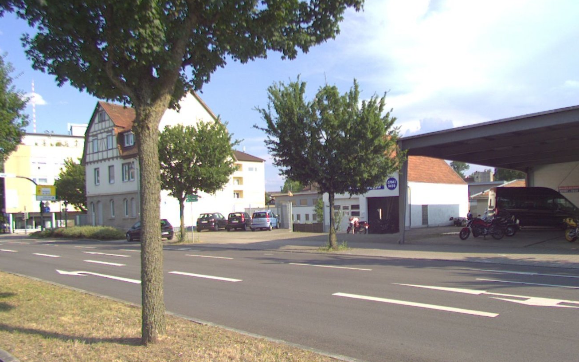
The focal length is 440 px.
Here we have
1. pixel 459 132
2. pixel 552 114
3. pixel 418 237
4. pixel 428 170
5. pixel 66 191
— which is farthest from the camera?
pixel 66 191

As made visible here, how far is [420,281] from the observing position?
9791mm

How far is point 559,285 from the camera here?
28.4 feet

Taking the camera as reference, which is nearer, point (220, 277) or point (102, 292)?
point (102, 292)

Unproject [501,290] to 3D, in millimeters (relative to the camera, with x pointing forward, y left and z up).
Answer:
(8342, -4179, -2081)

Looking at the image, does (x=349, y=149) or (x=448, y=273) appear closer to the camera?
(x=448, y=273)

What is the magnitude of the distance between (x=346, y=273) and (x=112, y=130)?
34.3 meters

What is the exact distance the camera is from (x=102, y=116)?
138 feet

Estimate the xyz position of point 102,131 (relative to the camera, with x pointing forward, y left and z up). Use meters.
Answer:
(41.94, 16.95, 4.37)

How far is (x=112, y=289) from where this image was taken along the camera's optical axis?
9.59 meters

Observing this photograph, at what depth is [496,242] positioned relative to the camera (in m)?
19.2

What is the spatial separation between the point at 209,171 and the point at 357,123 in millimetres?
10192

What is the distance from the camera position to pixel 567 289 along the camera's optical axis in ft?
26.5

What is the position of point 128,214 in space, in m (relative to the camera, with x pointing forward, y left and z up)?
(38.57, 13.69, -2.80)

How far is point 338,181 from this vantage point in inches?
723

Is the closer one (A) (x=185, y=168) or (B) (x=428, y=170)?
(A) (x=185, y=168)

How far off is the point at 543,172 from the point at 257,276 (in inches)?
1224

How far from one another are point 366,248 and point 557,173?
2275cm

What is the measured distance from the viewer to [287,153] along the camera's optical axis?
2044cm

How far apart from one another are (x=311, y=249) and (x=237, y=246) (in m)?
5.09

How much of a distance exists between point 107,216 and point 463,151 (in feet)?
105

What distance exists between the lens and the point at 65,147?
72490mm

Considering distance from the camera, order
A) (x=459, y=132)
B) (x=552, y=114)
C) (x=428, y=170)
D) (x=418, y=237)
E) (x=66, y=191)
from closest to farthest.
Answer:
1. (x=552, y=114)
2. (x=459, y=132)
3. (x=418, y=237)
4. (x=428, y=170)
5. (x=66, y=191)
